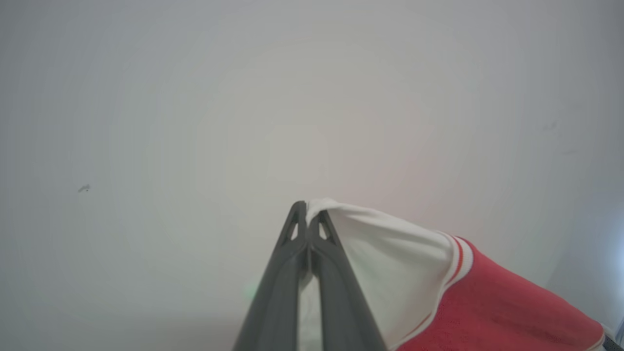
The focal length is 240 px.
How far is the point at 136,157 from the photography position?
234 mm

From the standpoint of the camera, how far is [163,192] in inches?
9.35

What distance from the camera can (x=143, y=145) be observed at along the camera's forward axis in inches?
9.28

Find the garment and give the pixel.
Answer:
[404,263]

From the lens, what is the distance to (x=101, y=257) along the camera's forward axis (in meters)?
0.235

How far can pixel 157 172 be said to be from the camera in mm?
236

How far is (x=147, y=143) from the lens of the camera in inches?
9.28
